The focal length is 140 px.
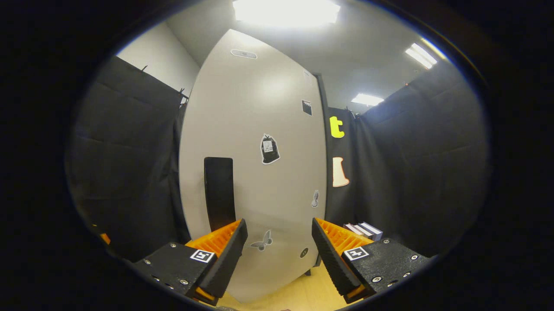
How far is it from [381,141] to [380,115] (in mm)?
224

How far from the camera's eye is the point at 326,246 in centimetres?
8.5

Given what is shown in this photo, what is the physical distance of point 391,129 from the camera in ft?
2.218

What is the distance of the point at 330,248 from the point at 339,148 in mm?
1001

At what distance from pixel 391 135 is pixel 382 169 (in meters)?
0.273

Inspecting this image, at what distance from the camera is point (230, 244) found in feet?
0.286

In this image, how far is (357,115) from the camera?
1.050 m

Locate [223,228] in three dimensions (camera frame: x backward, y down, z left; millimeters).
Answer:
(-107, 73, 50)

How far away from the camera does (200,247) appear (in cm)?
7.2

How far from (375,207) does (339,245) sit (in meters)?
0.933

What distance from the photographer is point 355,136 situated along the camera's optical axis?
100.5 centimetres

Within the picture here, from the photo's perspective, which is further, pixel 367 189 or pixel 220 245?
pixel 367 189

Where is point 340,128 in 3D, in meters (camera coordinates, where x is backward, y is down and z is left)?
(-1.030, -0.285, -0.518)

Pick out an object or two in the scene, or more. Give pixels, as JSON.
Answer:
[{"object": "dark handle", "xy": [219, 192]}, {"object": "door", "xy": [259, 151]}]

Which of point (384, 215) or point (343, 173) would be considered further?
point (343, 173)

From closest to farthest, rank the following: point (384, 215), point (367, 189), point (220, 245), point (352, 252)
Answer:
point (352, 252), point (220, 245), point (384, 215), point (367, 189)

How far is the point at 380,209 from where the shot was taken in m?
0.668

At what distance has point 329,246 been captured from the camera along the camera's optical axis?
8.0 cm
